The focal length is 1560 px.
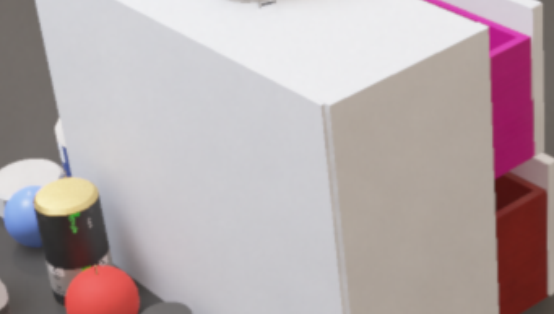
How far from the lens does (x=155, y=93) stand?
141.4 centimetres

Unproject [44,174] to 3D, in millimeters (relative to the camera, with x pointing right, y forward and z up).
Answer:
(-261, 1754, -20)

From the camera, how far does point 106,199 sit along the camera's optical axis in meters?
1.60

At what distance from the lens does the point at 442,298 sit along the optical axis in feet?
4.49

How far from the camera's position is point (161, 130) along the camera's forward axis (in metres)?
1.43

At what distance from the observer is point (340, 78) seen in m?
1.23

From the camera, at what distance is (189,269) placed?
4.939 ft

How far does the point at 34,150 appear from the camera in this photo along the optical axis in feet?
6.15

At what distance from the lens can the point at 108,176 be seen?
1571 mm

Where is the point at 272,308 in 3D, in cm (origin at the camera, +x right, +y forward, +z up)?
(-0.4, 139.9, -13.5)

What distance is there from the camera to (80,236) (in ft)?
5.05
